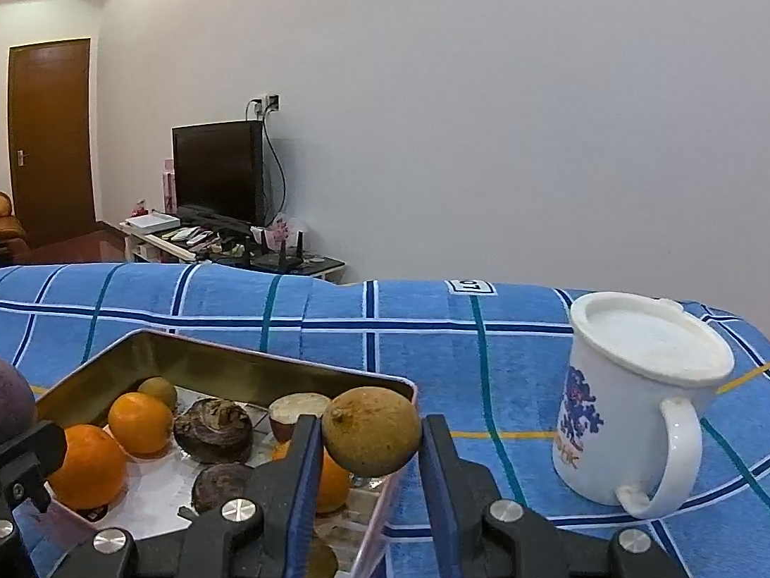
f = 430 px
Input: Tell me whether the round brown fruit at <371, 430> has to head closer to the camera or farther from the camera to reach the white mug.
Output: farther
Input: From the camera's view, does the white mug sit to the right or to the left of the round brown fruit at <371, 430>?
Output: right
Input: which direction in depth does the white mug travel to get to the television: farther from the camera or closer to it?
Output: farther
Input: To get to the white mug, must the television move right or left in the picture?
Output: right
